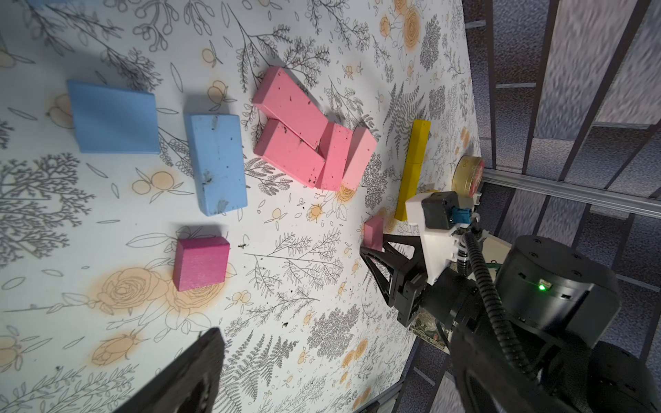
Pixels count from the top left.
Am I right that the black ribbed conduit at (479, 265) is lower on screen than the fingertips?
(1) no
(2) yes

1

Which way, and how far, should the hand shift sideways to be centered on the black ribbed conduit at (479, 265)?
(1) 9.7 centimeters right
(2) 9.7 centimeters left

1

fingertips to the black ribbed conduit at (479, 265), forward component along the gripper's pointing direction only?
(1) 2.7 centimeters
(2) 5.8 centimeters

2

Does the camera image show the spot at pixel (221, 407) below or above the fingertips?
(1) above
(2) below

2

